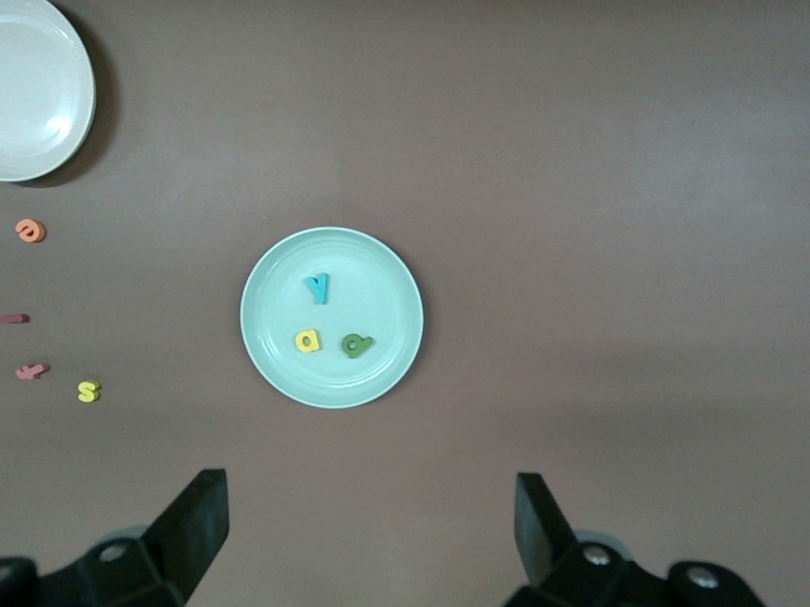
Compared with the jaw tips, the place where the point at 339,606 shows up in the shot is lower.
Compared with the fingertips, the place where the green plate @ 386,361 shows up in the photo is higher.
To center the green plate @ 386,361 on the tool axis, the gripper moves 10 mm left and 47 mm down.
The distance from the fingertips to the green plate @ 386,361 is 386 mm.
